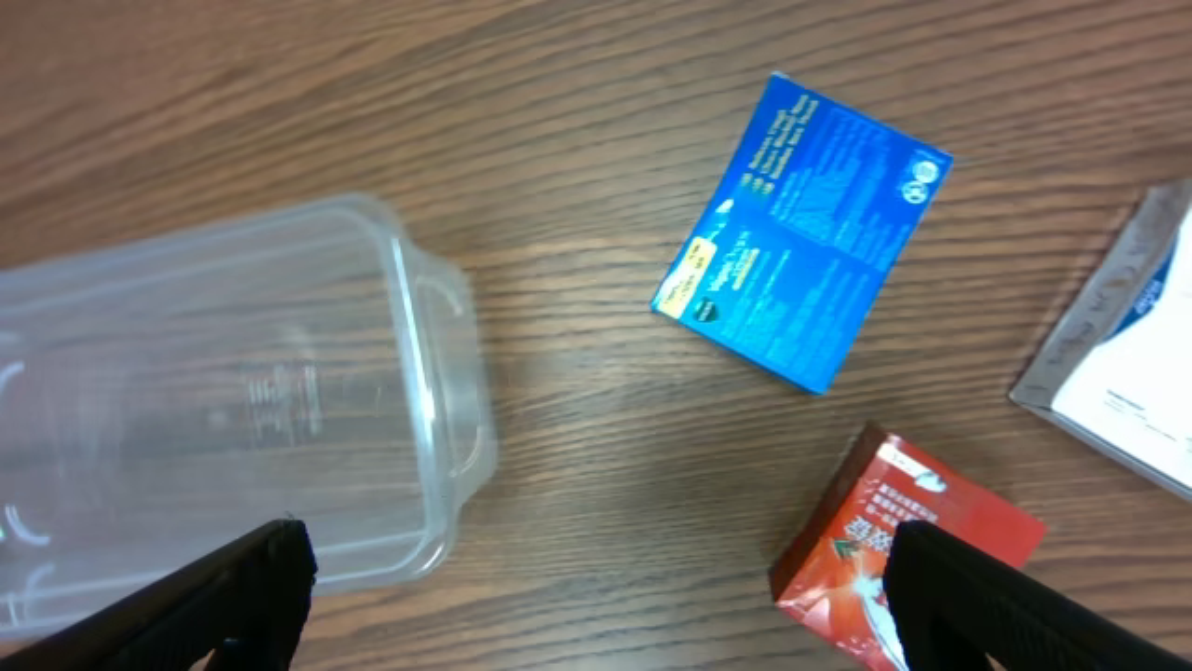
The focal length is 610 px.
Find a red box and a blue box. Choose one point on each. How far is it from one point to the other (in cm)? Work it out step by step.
Red box: pixel (891, 485), depth ≈ 24.3 cm
Blue box: pixel (829, 185), depth ≈ 25.0 cm
Offset in the image plane ≈ 12.5 cm
Depth offset = 25.0 - 24.3 = 0.7 cm
Straight-line distance = sqrt(offset in the image plane^2 + depth offset^2) = sqrt(12.5^2 + 0.7^2) = 12.5 cm
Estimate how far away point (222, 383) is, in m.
0.322
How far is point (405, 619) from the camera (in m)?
0.306
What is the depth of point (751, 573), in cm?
28.1
